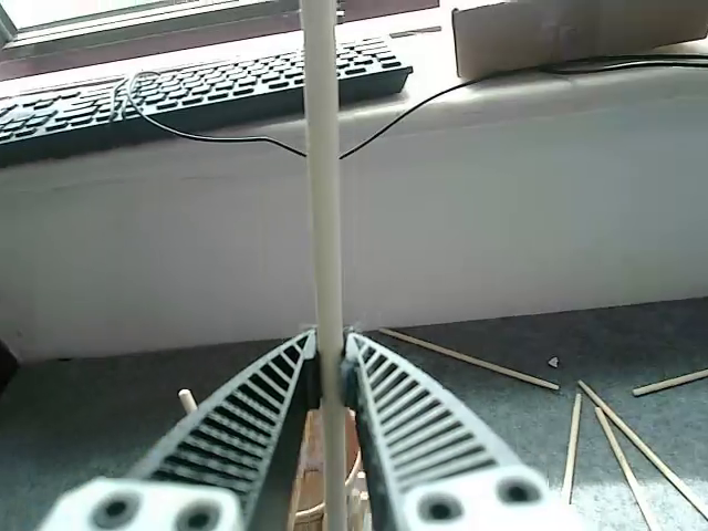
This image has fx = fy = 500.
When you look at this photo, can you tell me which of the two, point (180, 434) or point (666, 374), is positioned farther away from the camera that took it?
Point (666, 374)

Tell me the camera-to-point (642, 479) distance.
40.1 cm

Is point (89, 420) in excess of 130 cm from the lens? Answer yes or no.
No

